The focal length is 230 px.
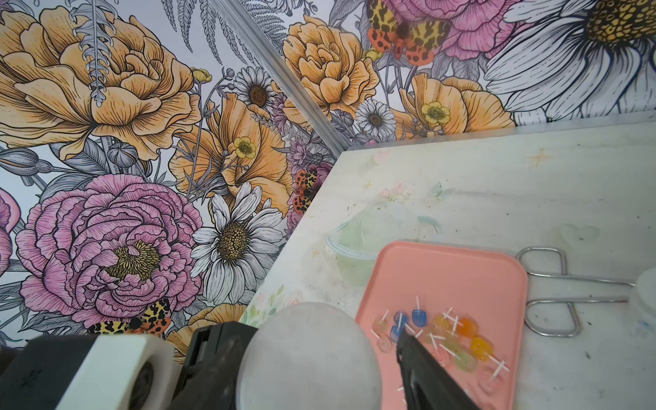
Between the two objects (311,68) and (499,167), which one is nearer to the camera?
(499,167)

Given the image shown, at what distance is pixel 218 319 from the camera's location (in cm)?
66.6

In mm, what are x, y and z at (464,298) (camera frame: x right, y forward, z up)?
(204, 328, -112)

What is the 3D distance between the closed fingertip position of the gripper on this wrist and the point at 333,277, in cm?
42.9

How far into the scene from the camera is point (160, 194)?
21.63 inches

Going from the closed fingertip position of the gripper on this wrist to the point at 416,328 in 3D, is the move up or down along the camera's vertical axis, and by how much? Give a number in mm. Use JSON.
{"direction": "down", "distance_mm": 109}

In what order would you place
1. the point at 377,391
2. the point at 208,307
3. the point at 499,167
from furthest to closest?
the point at 208,307
the point at 499,167
the point at 377,391

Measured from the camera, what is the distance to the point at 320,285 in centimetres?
52.9

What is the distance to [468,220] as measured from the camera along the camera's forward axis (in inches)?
15.29

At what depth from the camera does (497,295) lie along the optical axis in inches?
11.99

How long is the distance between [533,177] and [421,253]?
0.201 m

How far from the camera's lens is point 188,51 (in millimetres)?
543

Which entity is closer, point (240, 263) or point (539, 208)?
point (539, 208)

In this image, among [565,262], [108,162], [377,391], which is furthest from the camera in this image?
[108,162]

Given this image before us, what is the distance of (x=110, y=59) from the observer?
470 mm

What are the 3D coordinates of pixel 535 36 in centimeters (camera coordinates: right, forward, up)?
(30.9, 33.2, 24.0)

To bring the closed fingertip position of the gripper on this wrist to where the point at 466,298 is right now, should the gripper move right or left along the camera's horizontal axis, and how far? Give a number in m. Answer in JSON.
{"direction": "right", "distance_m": 0.205}

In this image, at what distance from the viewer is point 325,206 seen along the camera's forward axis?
68.6 centimetres

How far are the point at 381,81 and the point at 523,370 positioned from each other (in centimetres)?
53.8

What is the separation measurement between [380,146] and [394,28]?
0.936 feet

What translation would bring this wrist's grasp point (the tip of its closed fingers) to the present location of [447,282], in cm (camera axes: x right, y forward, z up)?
(19.3, 25.7, -4.7)

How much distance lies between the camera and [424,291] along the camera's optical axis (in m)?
0.368

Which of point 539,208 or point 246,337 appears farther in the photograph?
point 539,208

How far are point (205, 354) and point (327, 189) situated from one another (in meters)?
0.597

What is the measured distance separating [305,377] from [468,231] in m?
0.392

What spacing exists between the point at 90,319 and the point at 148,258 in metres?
0.158

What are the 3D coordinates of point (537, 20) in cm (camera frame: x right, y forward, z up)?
(29.8, 31.7, 25.0)
